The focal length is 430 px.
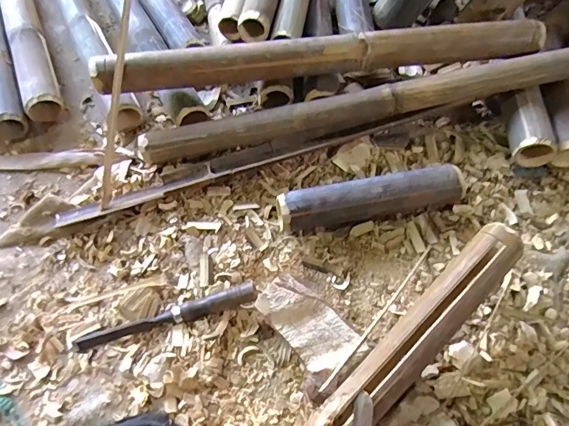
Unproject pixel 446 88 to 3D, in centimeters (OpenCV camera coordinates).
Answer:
(23.3, -18.0, 61.2)

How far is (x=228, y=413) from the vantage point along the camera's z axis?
0.512m

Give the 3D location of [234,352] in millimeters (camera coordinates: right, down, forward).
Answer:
(-63, 178, 542)

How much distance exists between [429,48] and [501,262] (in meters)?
0.335

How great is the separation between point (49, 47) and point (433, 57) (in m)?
0.680

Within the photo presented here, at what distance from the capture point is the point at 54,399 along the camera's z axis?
1.695 feet

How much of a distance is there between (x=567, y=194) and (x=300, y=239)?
0.399m

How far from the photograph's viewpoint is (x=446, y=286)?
1.556 ft

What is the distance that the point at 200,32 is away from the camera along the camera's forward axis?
81.1 cm

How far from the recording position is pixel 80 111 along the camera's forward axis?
28.62 inches

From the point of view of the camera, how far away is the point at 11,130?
2.208 feet

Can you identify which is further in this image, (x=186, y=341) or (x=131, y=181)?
(x=131, y=181)

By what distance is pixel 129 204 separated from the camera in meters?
0.615

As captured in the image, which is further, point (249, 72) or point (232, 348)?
point (249, 72)

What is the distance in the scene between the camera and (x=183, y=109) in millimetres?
643

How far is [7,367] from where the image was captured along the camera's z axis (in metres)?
0.529

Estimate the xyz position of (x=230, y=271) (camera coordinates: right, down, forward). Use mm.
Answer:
(-73, 79, 577)

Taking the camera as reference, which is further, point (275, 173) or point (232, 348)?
point (275, 173)

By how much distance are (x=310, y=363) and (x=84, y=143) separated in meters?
0.500

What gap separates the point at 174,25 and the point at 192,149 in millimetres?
242

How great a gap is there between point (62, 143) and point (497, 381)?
723 millimetres
